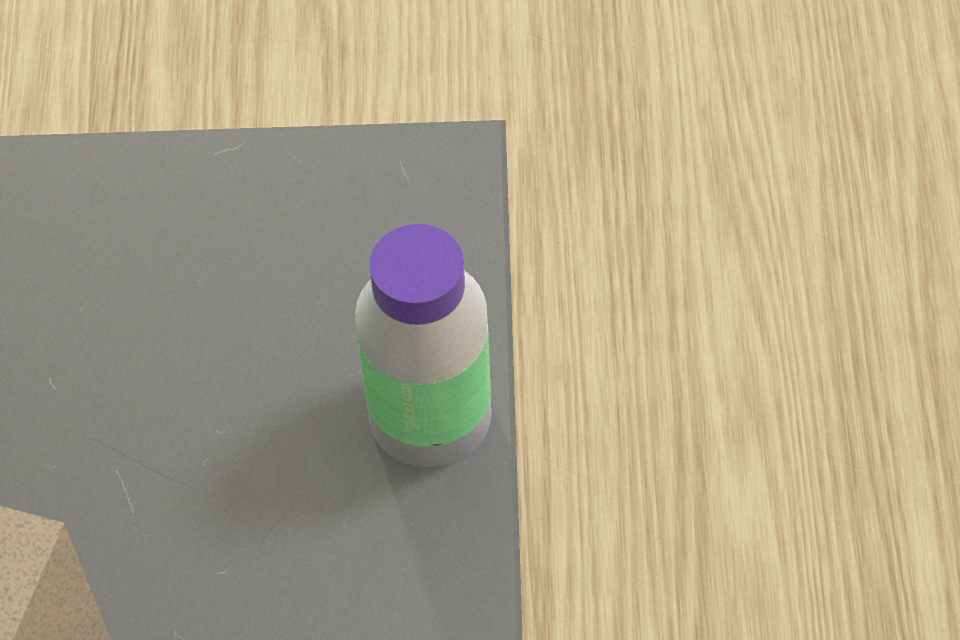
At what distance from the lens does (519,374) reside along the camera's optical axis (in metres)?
1.67

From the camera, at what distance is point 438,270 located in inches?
27.80

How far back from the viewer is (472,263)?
822 millimetres

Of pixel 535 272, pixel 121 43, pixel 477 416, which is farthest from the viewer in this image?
pixel 121 43

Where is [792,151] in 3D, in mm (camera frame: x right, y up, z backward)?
(247, 133, -1768)

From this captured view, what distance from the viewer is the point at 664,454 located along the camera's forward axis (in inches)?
64.01

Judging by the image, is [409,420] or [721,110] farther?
[721,110]

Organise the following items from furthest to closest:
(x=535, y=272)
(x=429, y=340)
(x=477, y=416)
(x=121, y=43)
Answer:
(x=121, y=43)
(x=535, y=272)
(x=477, y=416)
(x=429, y=340)

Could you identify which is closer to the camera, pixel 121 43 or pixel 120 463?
pixel 120 463

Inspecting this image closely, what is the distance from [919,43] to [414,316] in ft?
3.94

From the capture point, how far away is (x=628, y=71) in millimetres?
1815

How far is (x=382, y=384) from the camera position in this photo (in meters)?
0.74

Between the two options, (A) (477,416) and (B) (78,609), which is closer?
(B) (78,609)

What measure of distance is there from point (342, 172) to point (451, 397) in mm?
139

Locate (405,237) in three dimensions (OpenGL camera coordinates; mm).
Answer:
(-24, 26, -713)

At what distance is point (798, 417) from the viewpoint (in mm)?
1640

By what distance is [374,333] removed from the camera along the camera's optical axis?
0.72 meters

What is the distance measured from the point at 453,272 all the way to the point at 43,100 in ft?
3.85

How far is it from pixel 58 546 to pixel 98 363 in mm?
286

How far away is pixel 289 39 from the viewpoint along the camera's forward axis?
6.043 feet

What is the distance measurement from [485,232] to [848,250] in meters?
0.93

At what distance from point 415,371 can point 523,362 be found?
3.116 ft

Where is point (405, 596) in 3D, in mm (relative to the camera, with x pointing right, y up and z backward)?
(-25, -93, -751)
